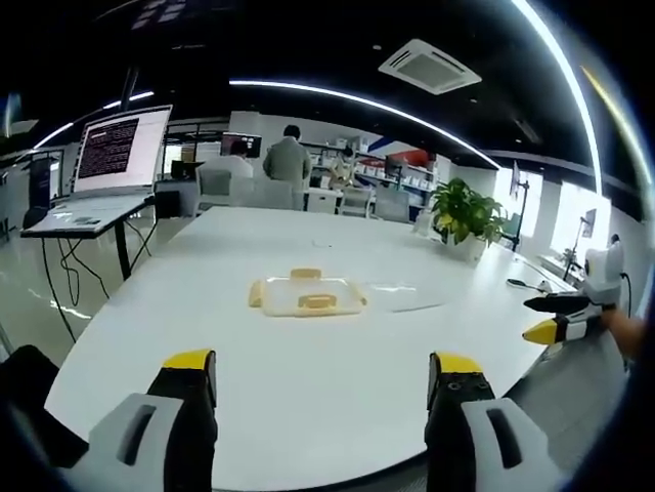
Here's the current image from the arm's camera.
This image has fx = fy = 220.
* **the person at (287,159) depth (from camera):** 2499 millimetres
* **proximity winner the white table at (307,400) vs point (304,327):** the white table at (307,400)
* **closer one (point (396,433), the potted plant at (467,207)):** point (396,433)
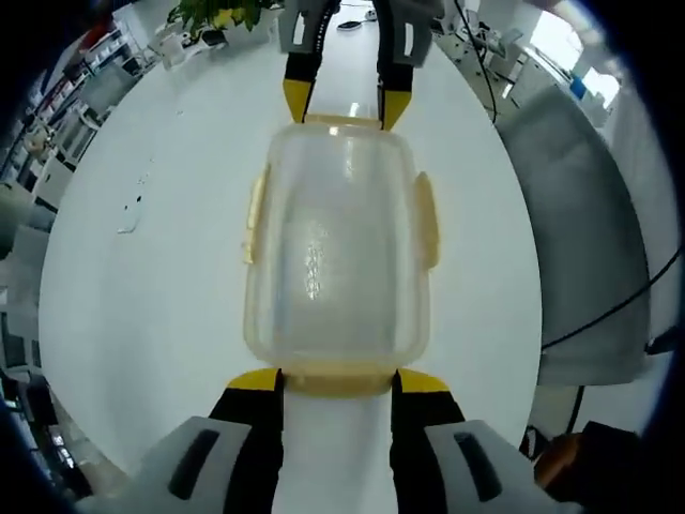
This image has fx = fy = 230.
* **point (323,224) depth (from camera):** 188 millimetres
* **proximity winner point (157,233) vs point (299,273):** point (299,273)
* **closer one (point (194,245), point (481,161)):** point (194,245)
